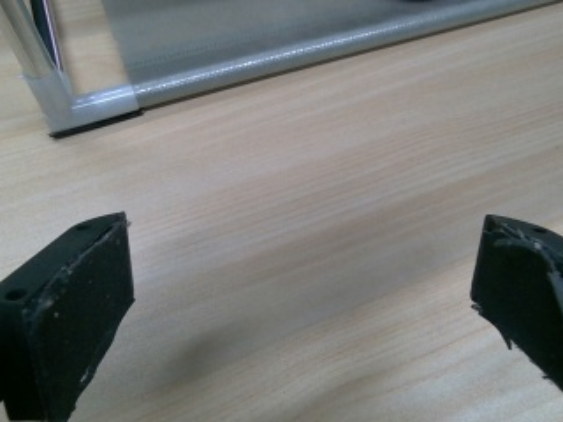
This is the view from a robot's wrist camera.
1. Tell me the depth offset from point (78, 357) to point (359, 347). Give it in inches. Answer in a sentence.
Subtracting the depth of point (78, 357) from that of point (359, 347) gives 2.1 inches.
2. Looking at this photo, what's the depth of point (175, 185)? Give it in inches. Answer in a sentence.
The distance from the camera to point (175, 185) comes out to 5.8 inches.
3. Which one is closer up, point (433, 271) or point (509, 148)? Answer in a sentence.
Between point (509, 148) and point (433, 271), the nearer to the camera turns out to be point (433, 271).
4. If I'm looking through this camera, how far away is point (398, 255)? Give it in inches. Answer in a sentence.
The distance from the camera to point (398, 255) is 5.5 inches.
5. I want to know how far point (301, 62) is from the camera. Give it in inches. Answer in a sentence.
The distance from the camera to point (301, 62) is 7.0 inches.
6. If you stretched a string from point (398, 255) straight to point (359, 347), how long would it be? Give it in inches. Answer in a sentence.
Going straight from point (398, 255) to point (359, 347) covers 1.4 inches.
